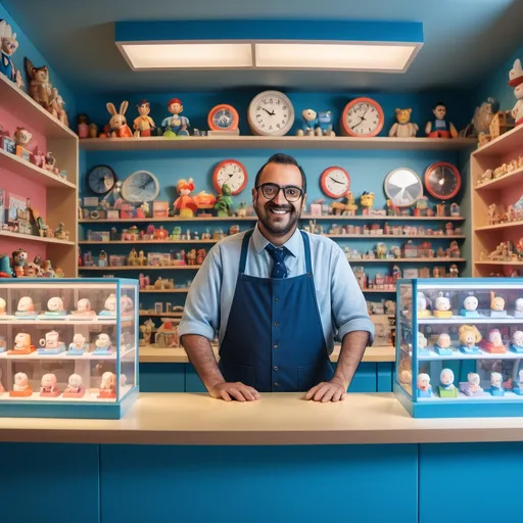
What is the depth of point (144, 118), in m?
4.414
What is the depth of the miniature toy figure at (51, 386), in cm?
155.8
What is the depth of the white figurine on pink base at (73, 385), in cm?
155.0
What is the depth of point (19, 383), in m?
1.562
